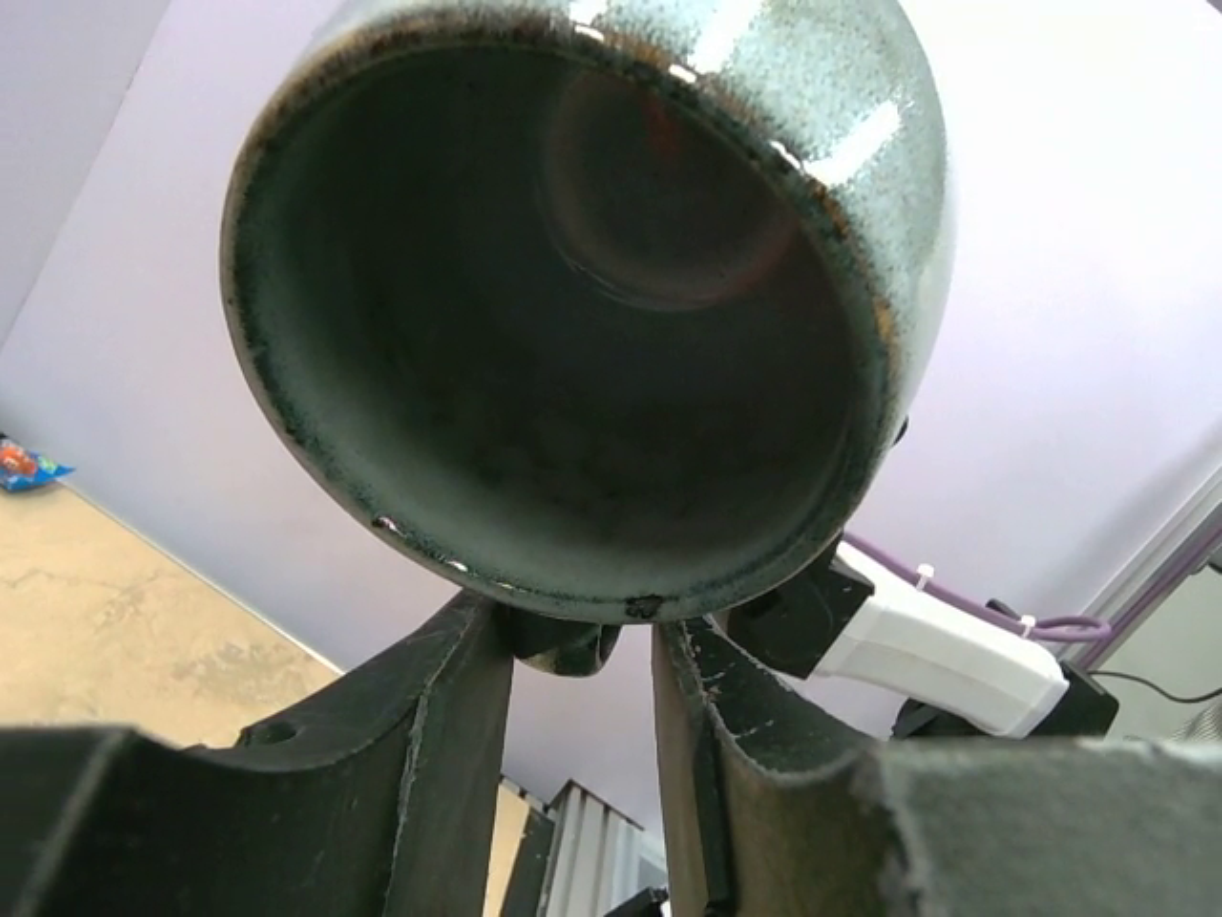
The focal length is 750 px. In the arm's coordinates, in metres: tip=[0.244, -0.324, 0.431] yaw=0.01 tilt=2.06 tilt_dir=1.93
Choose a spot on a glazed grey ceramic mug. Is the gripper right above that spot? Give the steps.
Glazed grey ceramic mug: at (583, 272)
Going straight down, the gripper lands at: (582, 587)
Offset right in the picture ~ -0.033 m
Offset up in the picture ~ 0.006 m
Picture right, in the arm's axes = (cos(yaw), sin(yaw)) = (cos(0.01), sin(0.01)) = (1.000, 0.010)
Picture up, in the arm's axes = (-sin(yaw), cos(yaw)) = (-0.010, 1.000)
Move = offset right * picture right + offset up * picture up = -0.033 * (1.000, 0.010) + 0.006 * (-0.010, 1.000) = (-0.033, 0.006) m
Target = tip + move = (0.244, -0.324) + (-0.033, 0.006) = (0.211, -0.318) m
Length of the move = sqrt((-0.033)**2 + 0.006**2) = 0.034 m
Lined up (within 0.02 m)? 0.034 >= 0.02, so no
